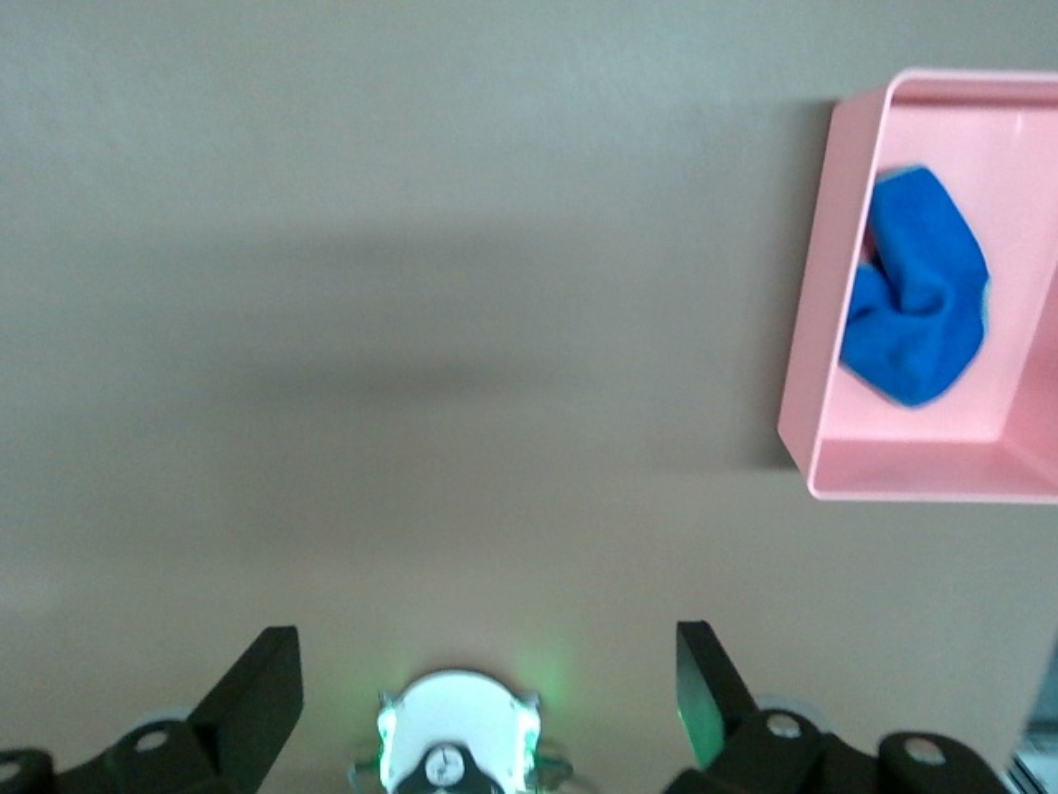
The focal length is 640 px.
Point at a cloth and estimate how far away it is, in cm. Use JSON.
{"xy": [919, 288], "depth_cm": 51.0}
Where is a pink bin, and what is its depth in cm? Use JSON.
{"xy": [809, 330], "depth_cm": 54.6}
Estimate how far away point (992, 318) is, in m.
0.580
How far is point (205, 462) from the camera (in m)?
0.630
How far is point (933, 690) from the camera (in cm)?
73.9
